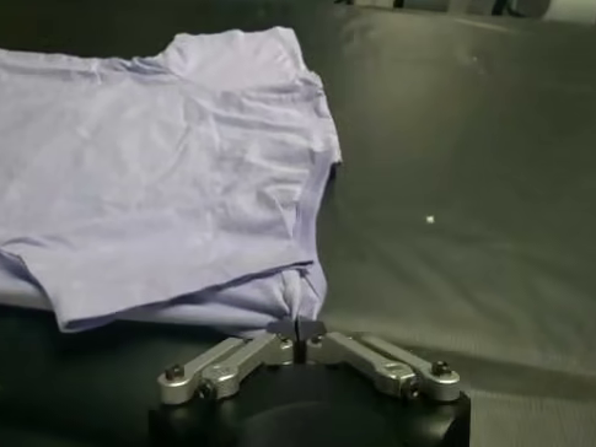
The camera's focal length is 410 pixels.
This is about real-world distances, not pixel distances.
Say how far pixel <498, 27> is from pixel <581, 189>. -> 29.6 centimeters.
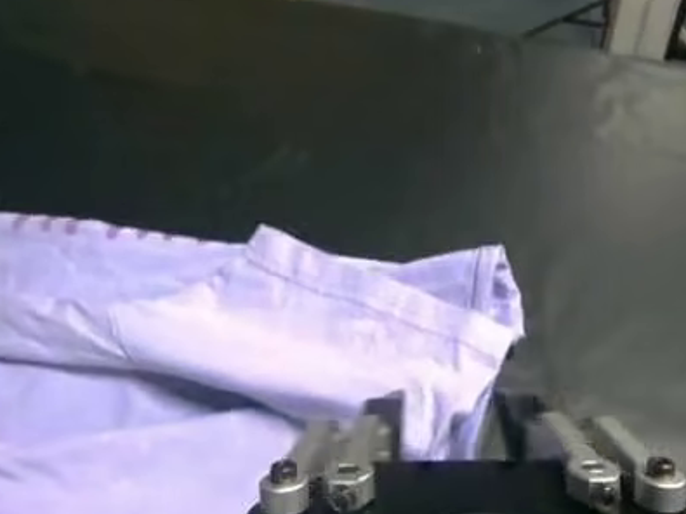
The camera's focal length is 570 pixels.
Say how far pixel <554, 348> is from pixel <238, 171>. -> 24.7 centimeters.
